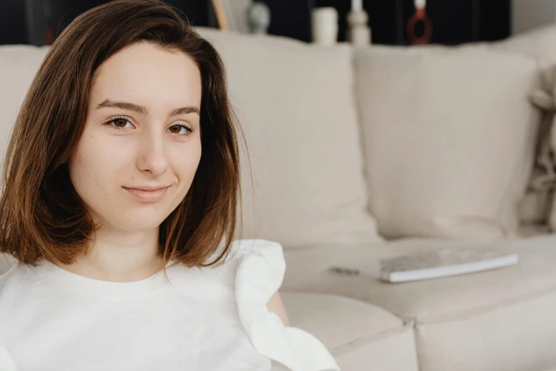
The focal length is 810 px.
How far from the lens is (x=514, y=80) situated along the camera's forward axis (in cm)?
207

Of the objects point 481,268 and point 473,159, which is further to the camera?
point 473,159

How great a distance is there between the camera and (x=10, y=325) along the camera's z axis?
937 millimetres

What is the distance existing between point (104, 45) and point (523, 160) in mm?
1424

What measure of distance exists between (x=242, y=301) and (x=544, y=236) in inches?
43.2

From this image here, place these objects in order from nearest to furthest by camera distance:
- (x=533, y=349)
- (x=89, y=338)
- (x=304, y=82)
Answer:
(x=89, y=338), (x=533, y=349), (x=304, y=82)

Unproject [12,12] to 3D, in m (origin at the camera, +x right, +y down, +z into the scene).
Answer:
(-0.79, -0.51, 2.40)

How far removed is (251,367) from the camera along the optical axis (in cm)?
102

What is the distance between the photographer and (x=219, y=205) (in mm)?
1116

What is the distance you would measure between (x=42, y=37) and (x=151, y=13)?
1887 mm

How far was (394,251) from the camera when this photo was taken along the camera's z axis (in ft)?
5.78

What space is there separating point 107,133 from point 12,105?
1.62 ft

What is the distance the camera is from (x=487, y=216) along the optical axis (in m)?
2.01

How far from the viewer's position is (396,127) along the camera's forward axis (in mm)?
1979

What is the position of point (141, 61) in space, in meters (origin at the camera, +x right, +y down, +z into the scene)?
(-0.16, -0.15, 0.96)

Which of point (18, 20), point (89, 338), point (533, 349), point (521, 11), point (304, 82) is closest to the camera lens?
point (89, 338)

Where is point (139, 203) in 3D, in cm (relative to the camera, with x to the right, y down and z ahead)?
(-16, 2, 96)

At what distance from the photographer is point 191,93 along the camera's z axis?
101 cm

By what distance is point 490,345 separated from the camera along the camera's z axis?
137 centimetres

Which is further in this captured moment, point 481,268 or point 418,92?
point 418,92

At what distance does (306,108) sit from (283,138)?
0.11 metres

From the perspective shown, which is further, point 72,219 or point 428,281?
point 428,281

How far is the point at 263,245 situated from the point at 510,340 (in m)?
0.52
